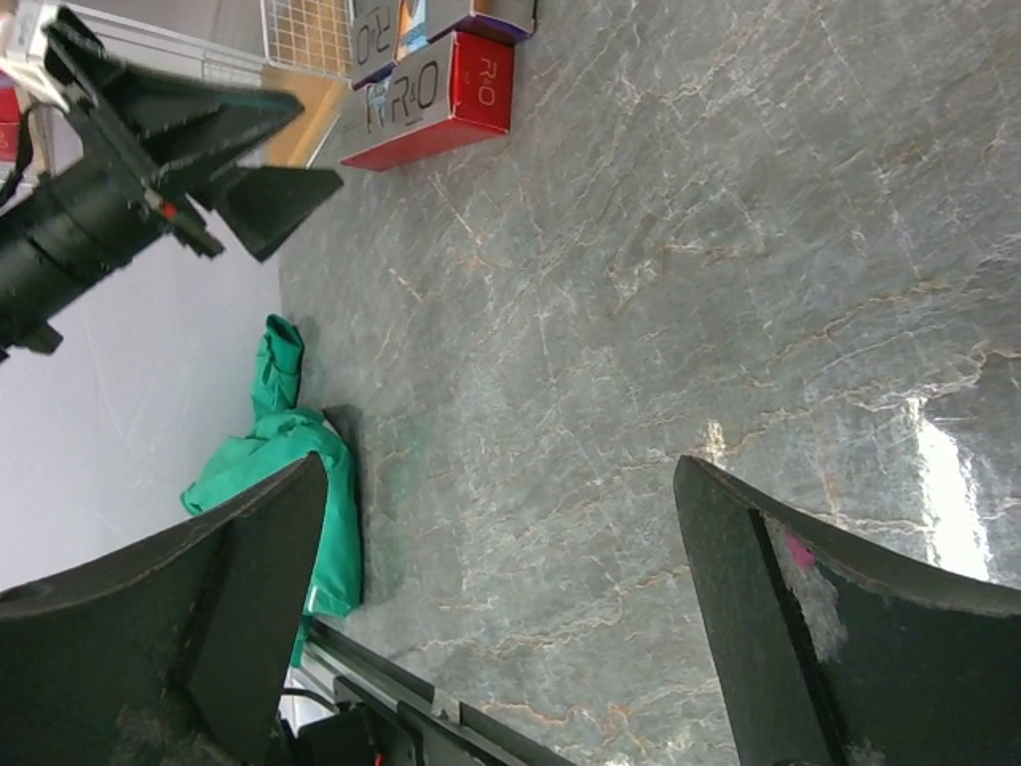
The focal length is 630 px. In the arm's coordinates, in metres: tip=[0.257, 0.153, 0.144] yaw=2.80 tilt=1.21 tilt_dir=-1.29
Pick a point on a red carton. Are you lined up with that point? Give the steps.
Red carton: at (444, 99)
Going straight down, the gripper lands at: (809, 440)
Gap right in the image ≈ -0.183 m
Gap up in the image ≈ 0.181 m
Image right, in the arm's axes = (cos(yaw), sin(yaw)) = (cos(2.80), sin(2.80)) = (-0.942, 0.335)
Image up, in the arm's axes = (-sin(yaw), cos(yaw)) = (-0.335, -0.942)
Move = gap right * image right + gap up * image up = -0.183 * (-0.942, 0.335) + 0.181 * (-0.335, -0.942) = (0.112, -0.232) m
Target = tip + move = (0.257, 0.153) + (0.112, -0.232) = (0.369, -0.079) m
Length of the move = sqrt(0.112^2 + (-0.232)^2) = 0.258 m
Lined up (within 0.02 m)? 0.258 >= 0.02, so no
